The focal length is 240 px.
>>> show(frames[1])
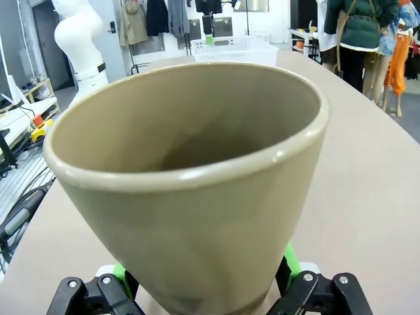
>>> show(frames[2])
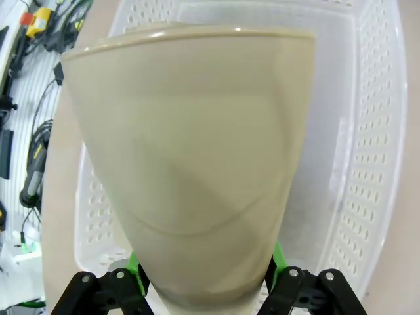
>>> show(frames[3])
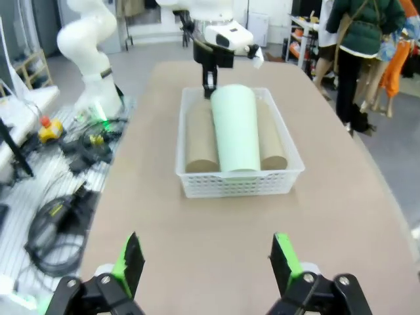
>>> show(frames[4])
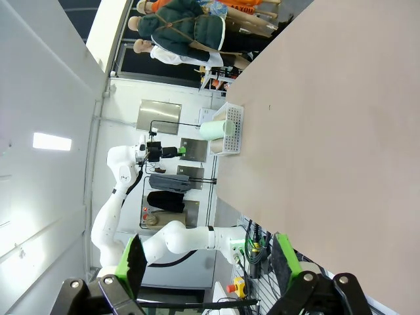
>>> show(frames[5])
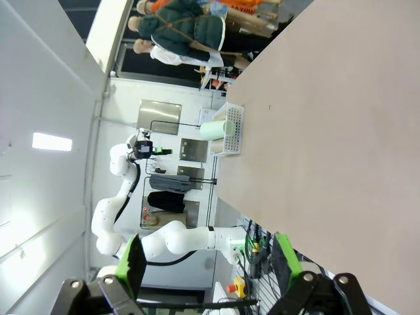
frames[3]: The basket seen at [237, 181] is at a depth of 0.39 metres.
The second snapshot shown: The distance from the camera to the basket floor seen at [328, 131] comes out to 0.18 metres.
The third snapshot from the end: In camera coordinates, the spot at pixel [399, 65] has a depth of 1.73 metres.
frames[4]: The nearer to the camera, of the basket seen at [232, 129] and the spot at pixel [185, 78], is the basket seen at [232, 129].
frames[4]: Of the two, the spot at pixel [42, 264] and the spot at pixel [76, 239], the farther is the spot at pixel [76, 239].
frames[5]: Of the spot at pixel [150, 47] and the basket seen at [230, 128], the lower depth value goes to the basket seen at [230, 128].
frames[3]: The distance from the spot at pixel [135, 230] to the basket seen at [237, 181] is 0.19 metres.
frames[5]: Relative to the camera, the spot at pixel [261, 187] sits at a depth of 0.70 metres.
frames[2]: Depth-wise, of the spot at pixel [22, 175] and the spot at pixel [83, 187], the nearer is the spot at pixel [83, 187].
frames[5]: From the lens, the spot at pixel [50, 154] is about 2.31 metres away.
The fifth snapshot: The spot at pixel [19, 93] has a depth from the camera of 1.49 metres.
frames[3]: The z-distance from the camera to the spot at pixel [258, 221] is 0.39 metres.
